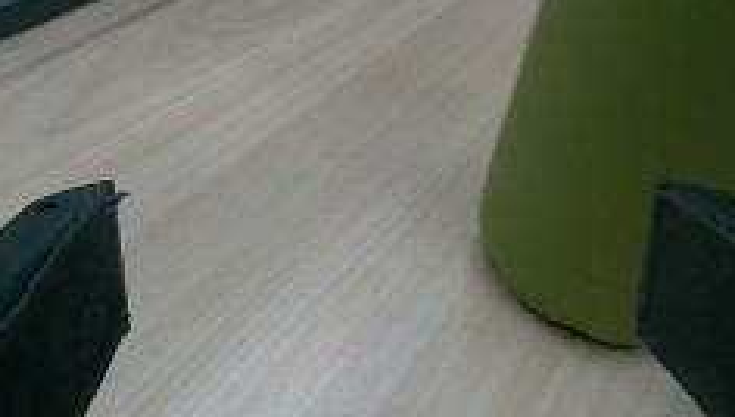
How far is it from pixel (73, 290) over to pixel (365, 284)? I need it in millimetres. Roughly is fine. Just the number. 112
When you look at this picture and think about how far things are from the camera, which would you say is nearer, pixel (73, 290) or pixel (615, 141)? pixel (73, 290)
Looking at this photo, what's the depth of pixel (200, 175)? I need it in millimetres. Roughly is fine. Just the number. 204
